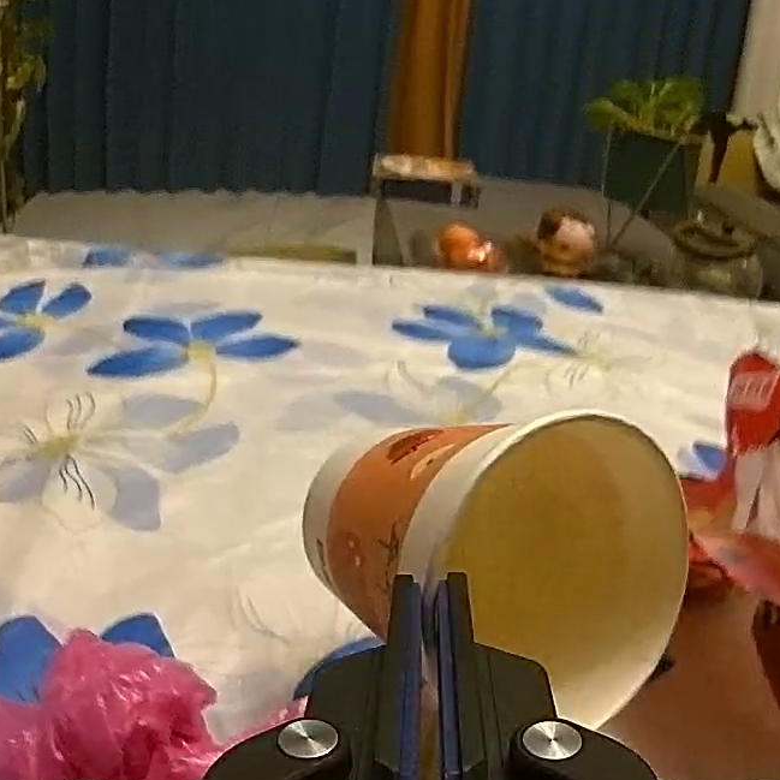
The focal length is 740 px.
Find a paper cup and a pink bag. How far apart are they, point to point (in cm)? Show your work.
Paper cup: pixel (561, 517), depth ≈ 15.2 cm
Pink bag: pixel (114, 718), depth ≈ 12.7 cm
Gap in the image plane ≈ 9.8 cm
Depth gap = 15.2 − 12.7 = 2.5 cm
Distance = √(gap in the image plane² + depth gap²) = √(9.8² + 2.5²) = 10.1 cm
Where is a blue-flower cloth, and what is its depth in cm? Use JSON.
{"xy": [67, 436], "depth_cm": 29.1}
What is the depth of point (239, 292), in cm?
44.2
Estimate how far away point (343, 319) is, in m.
0.423
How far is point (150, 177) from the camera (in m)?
2.853
